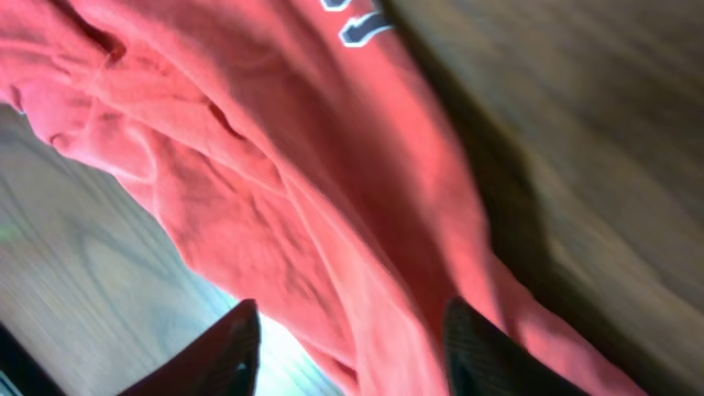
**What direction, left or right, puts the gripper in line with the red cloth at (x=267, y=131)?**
left

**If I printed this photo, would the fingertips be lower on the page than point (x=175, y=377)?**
no

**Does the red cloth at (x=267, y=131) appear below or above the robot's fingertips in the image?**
above

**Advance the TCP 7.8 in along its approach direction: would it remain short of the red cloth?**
no

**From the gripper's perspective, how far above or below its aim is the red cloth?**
1.2 in up

